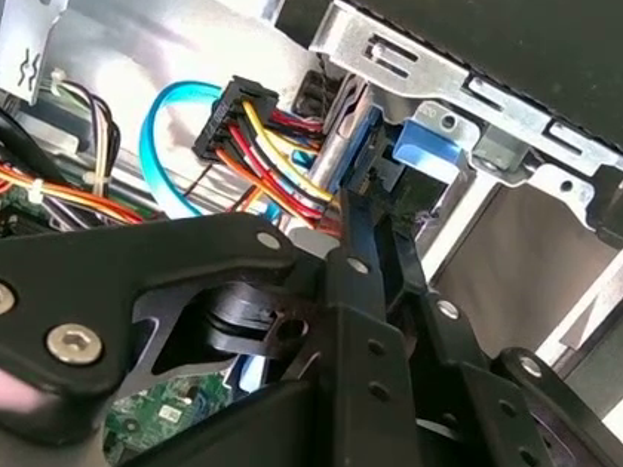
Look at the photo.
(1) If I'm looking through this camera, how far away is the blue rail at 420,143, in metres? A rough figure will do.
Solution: 0.15 m
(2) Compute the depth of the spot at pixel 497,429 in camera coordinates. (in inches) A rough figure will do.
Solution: 3 in
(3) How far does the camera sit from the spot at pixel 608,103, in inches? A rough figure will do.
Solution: 5 in
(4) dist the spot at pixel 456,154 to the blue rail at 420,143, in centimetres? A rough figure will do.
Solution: 1 cm
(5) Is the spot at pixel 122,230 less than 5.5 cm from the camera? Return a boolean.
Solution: false
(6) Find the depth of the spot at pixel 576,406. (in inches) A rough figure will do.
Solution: 4 in
